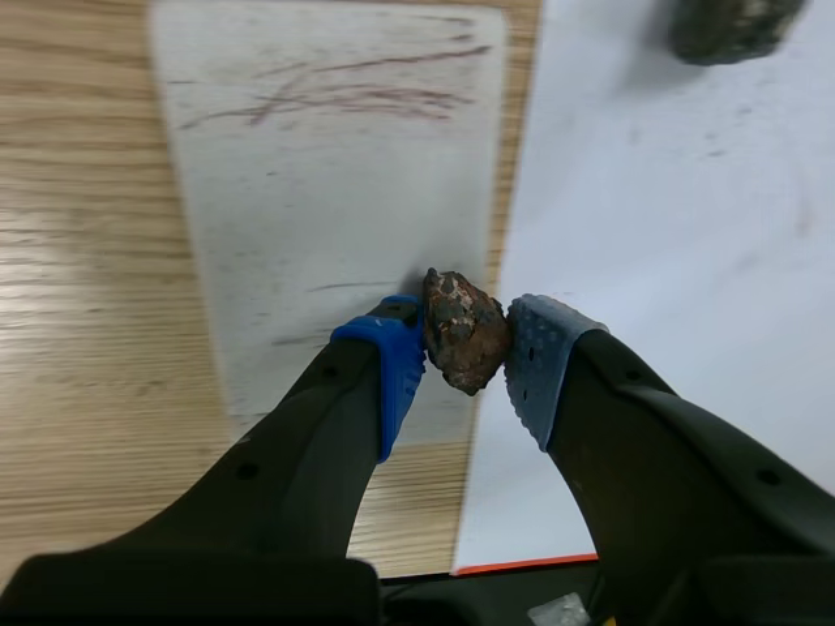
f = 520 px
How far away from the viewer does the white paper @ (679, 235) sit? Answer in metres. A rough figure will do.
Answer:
Relative to the camera, the white paper @ (679, 235) sits at a depth of 0.13 m.
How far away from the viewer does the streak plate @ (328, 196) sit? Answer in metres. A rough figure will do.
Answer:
Relative to the camera, the streak plate @ (328, 196) sits at a depth of 0.10 m.
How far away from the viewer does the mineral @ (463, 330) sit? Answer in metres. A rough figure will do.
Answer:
Relative to the camera, the mineral @ (463, 330) sits at a depth of 0.12 m.
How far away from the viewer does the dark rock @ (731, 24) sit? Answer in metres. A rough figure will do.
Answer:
Relative to the camera, the dark rock @ (731, 24) sits at a depth of 0.09 m.
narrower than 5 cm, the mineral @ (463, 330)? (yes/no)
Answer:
Yes
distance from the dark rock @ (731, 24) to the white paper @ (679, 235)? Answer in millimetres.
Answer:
distance from the dark rock @ (731, 24) to the white paper @ (679, 235) is roughly 50 mm
